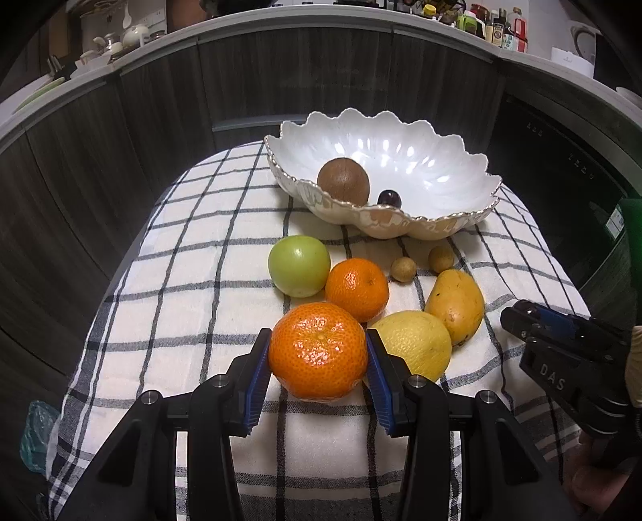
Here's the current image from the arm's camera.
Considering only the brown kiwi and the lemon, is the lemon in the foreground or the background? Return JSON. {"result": "the foreground"}
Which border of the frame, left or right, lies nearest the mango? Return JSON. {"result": "right"}
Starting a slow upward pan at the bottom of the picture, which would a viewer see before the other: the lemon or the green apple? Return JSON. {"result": "the lemon"}
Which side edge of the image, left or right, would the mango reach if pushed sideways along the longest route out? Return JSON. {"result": "left"}
